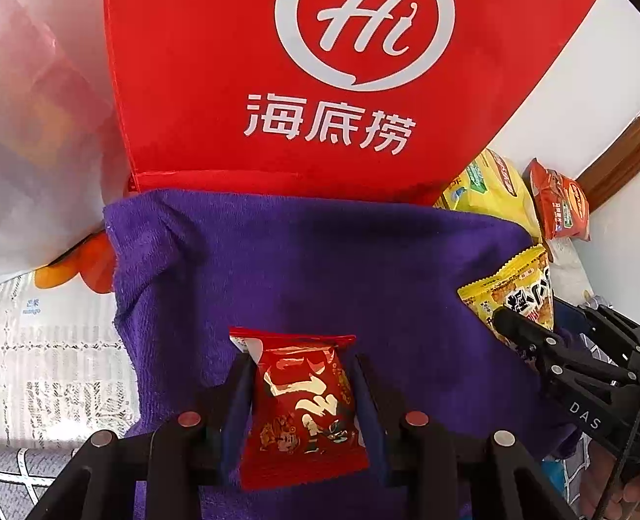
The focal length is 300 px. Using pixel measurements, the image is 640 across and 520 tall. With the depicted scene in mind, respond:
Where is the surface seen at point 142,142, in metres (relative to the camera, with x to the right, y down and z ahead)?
(-0.093, -0.065, 0.132)

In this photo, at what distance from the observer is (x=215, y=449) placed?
61mm

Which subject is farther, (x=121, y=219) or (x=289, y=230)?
(x=289, y=230)

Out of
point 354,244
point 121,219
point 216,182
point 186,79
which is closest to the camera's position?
point 186,79

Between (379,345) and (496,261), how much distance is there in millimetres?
156

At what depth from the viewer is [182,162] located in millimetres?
153

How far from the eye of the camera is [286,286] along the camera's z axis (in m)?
0.188

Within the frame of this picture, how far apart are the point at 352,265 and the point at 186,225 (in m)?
0.112

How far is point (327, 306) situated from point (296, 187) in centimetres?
7.8

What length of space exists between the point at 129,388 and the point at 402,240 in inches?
8.30

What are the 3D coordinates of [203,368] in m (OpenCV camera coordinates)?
(-0.062, 0.058, 0.146)

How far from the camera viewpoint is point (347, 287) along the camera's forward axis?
20.0cm

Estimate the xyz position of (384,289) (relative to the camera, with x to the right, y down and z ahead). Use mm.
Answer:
(45, 20, 207)

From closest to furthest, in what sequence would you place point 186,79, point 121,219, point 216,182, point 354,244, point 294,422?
1. point 294,422
2. point 186,79
3. point 121,219
4. point 216,182
5. point 354,244

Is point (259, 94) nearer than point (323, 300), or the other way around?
point (259, 94)

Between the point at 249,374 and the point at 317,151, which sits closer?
the point at 249,374

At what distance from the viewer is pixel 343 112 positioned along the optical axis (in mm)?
147

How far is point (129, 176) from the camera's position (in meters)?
0.181

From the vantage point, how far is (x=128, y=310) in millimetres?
125

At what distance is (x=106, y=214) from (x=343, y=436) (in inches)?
6.51

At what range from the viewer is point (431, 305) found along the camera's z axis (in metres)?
0.213

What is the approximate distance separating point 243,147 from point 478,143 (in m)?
0.152

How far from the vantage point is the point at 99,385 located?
12.6 centimetres
